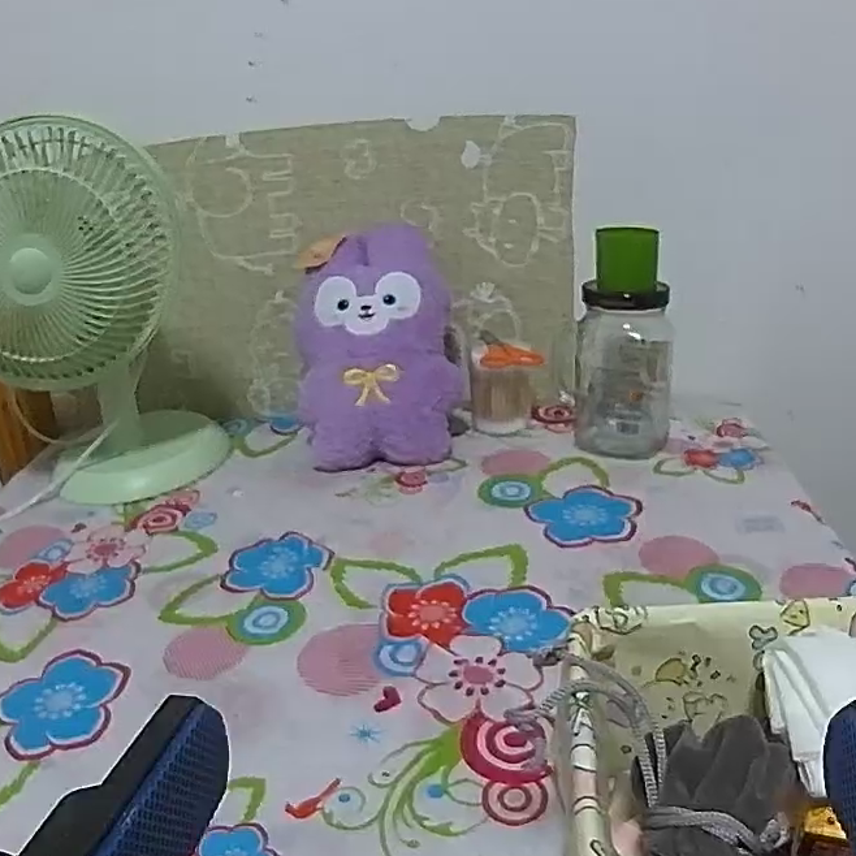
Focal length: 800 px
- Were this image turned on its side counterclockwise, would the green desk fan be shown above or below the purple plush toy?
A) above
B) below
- B
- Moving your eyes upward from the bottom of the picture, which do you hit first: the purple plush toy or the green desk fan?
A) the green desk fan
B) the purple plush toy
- B
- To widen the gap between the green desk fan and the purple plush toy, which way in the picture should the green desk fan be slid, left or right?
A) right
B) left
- B
